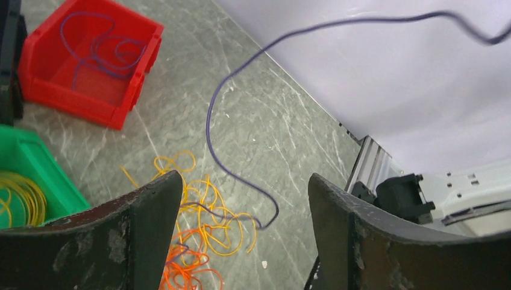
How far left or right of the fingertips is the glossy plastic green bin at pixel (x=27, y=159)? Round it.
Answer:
Left: 9 inches.
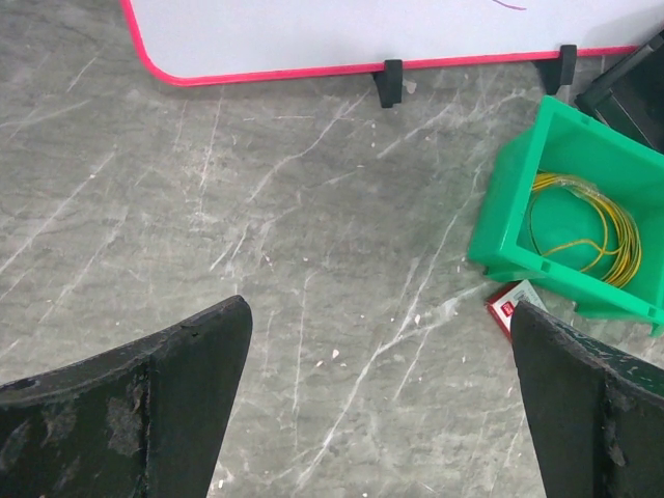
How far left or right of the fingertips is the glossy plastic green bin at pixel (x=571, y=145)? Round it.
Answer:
Right: 5 inches.
